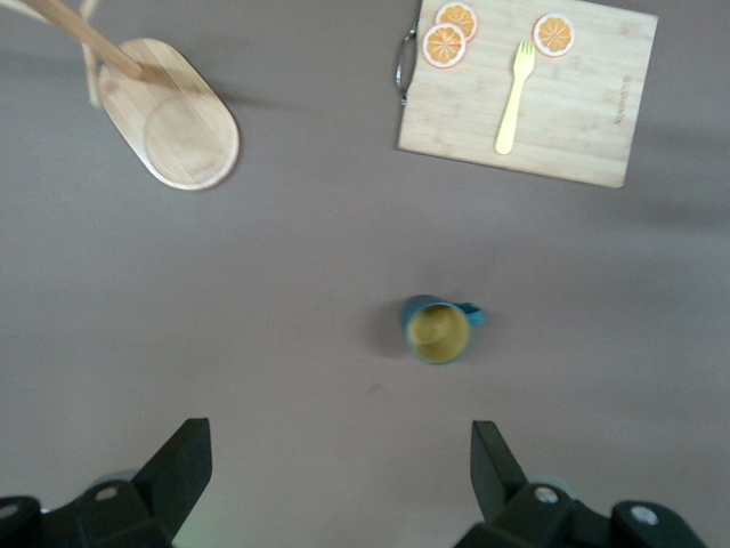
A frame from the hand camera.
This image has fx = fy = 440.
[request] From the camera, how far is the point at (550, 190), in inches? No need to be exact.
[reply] I'd estimate 25 inches.
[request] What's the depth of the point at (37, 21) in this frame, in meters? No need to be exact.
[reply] Somewhere near 0.59 meters.
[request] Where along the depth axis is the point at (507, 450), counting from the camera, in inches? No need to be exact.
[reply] About 5 inches from the camera.
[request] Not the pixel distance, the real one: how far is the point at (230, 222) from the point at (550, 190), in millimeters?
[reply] It's about 465 millimeters.
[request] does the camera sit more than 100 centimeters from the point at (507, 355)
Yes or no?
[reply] No
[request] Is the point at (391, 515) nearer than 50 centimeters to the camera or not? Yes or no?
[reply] No
